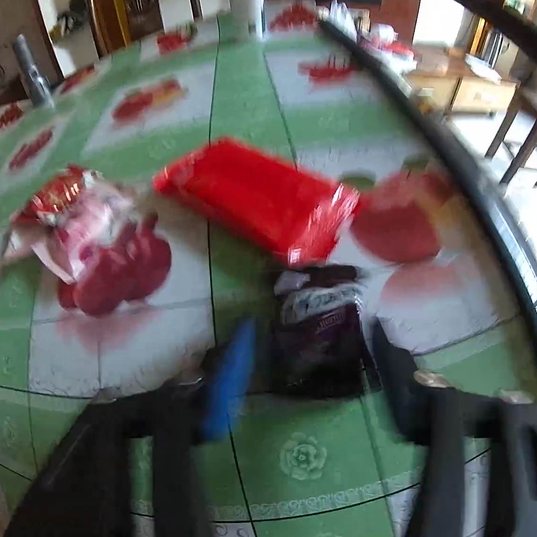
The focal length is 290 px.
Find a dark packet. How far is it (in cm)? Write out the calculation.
Location: (319, 353)
Endpoints: (272, 334), (361, 330)
Apparent size = sqrt((361 - 272)^2 + (334 - 330)^2) = 89 px
Actual size: about 3.5 cm
Depth = focal length * actual size / apparent size = 290 * 3.5 / 89 = 11.4 cm
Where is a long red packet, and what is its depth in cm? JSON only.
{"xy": [290, 211], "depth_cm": 14.4}
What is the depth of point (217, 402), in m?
0.070
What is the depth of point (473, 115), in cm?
151.4
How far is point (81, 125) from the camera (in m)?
0.225
